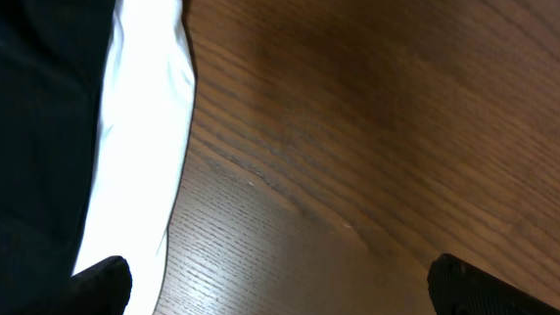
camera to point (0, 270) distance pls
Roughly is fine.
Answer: About 220 mm.
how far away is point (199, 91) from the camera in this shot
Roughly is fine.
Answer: About 229 mm.
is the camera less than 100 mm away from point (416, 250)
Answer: No
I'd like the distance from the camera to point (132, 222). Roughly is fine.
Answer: I'd say 230 mm.
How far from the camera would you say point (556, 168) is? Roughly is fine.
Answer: Estimated at 241 mm.
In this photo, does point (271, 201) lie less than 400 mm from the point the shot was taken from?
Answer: Yes
